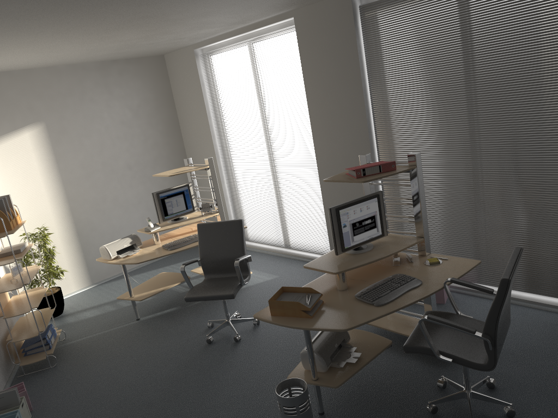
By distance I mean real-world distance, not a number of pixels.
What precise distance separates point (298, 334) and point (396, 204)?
1.71 metres

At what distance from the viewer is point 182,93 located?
724cm

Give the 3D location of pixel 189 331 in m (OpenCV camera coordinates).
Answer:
(-0.92, 1.25, 4.93)

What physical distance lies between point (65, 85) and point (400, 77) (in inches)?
172

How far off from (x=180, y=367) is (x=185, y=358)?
147 millimetres

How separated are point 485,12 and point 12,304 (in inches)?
199

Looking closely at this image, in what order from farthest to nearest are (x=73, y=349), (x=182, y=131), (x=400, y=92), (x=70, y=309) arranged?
1. (x=182, y=131)
2. (x=70, y=309)
3. (x=73, y=349)
4. (x=400, y=92)

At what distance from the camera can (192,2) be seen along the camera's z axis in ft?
12.6

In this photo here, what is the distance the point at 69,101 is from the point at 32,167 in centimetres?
100

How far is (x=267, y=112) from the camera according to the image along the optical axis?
6096 millimetres

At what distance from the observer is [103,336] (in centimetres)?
519

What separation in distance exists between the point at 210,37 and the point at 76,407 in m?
4.50

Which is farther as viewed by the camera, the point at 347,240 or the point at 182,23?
the point at 182,23

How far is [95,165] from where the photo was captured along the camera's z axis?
6.71 m

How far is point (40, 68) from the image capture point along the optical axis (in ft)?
20.2

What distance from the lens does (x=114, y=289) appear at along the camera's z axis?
6.51 m

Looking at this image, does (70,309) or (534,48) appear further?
(70,309)

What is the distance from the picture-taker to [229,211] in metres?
7.32

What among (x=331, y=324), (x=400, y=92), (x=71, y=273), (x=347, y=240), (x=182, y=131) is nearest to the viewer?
(x=331, y=324)

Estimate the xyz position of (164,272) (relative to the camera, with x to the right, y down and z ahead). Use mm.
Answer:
(-1408, 790, 5961)

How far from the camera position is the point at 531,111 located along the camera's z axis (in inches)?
152

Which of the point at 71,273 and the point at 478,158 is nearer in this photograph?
the point at 478,158

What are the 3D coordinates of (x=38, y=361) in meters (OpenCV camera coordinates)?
(-2.29, 1.45, 4.60)
